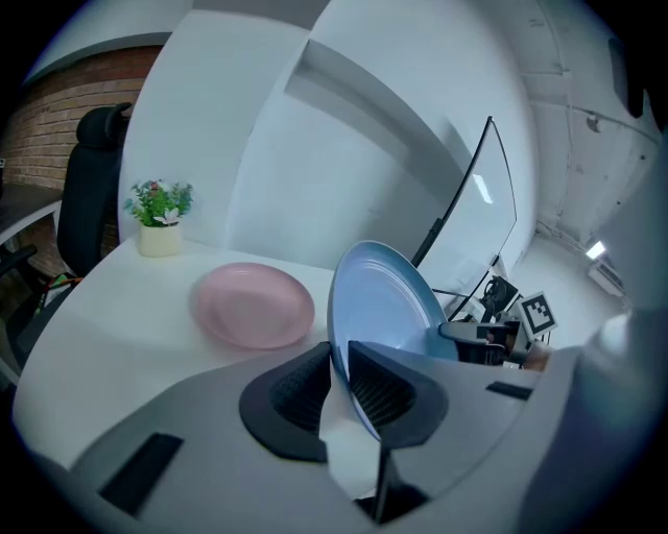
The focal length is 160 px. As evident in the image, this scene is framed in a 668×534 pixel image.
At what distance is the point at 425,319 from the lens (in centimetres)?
21.8

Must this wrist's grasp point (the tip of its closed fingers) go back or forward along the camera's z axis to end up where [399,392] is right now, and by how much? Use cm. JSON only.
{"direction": "back", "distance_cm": 5.2}

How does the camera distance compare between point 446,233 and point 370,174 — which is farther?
point 370,174

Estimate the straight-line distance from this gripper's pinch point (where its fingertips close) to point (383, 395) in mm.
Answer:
48

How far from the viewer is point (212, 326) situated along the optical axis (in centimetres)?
21.0

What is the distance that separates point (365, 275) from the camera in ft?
0.555

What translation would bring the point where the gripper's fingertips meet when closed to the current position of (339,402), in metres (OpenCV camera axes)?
(-0.003, 0.177, 0.107)

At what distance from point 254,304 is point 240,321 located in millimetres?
58

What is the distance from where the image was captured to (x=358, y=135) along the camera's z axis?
0.548 meters

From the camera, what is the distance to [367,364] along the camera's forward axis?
3.21 inches

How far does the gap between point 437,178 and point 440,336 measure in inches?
38.62

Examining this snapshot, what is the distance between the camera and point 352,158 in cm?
59.6

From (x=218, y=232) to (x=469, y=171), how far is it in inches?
37.48

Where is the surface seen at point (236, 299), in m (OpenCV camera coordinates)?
(-0.218, 0.075, 0.305)

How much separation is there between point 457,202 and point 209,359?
34.54 inches

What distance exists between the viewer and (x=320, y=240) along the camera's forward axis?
2.489 feet

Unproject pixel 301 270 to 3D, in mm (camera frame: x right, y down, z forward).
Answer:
(-125, 17, 545)

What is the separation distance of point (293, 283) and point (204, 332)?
9.48 inches

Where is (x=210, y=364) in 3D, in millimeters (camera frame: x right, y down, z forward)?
(-191, 150, 177)

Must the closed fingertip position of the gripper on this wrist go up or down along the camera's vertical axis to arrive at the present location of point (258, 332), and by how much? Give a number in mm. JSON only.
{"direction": "down", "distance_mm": 74}

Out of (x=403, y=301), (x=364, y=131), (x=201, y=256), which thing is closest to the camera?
(x=403, y=301)

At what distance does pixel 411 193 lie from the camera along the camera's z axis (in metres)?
0.788

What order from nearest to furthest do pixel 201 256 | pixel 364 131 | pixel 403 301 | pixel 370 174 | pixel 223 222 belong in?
pixel 403 301 < pixel 201 256 < pixel 223 222 < pixel 364 131 < pixel 370 174

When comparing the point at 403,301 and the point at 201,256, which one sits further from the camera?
the point at 201,256

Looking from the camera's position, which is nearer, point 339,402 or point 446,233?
point 339,402

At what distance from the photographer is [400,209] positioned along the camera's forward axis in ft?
2.690

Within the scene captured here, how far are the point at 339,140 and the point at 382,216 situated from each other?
1.416ft
